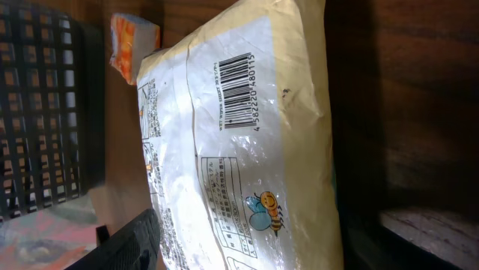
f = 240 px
Measured at the fingertips, my distance to the barcode is 5.1cm.
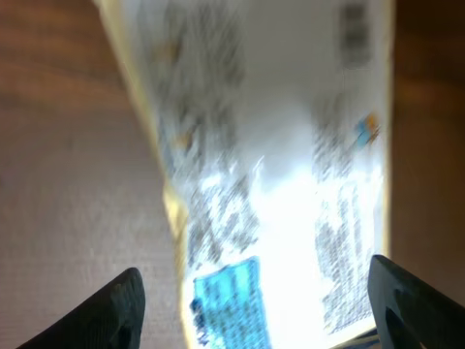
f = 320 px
Measured at the fingertips, my distance to the barcode is 13.9cm.
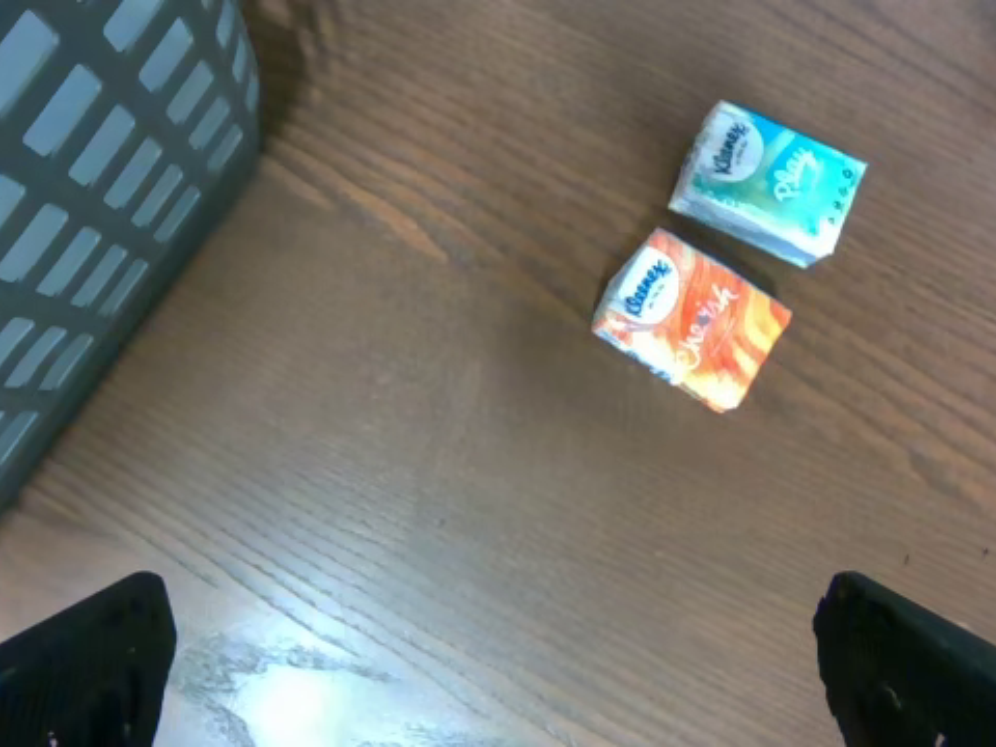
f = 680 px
Measured at the fingertips, my distance to the small teal-green packet is 27.3cm.
